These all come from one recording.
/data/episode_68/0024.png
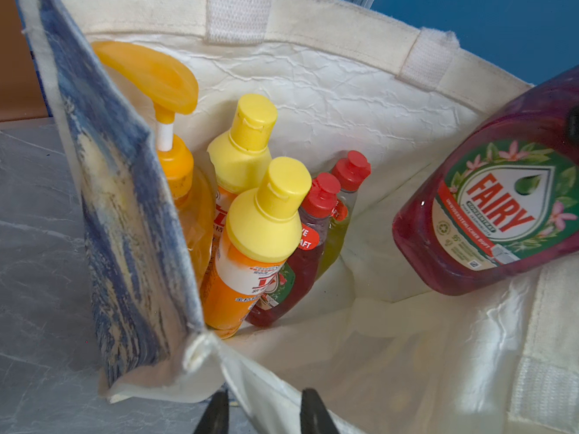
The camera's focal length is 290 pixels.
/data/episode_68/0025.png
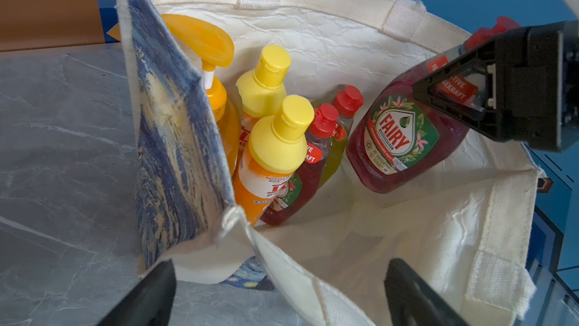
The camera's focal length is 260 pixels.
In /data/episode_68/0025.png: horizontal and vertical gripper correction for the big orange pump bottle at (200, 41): Left by 0.054 m, up by 0.057 m
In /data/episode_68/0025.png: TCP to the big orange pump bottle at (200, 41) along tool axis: 0.111 m
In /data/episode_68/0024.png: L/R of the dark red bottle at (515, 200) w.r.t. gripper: Right
